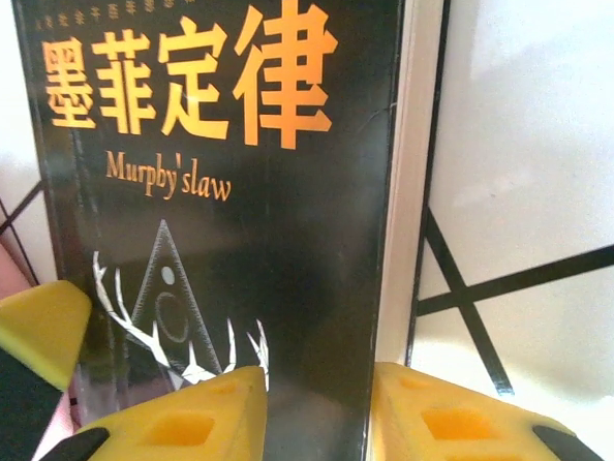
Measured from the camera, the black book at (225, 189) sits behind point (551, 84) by 3 centimeters.
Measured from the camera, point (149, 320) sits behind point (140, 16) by 3 centimeters.
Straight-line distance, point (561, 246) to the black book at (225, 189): 8 centimeters.
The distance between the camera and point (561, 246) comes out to 8 centimeters.
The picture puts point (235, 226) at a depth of 11 centimeters.
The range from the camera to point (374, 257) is 9 centimeters.
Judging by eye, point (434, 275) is 10 centimeters from the camera.
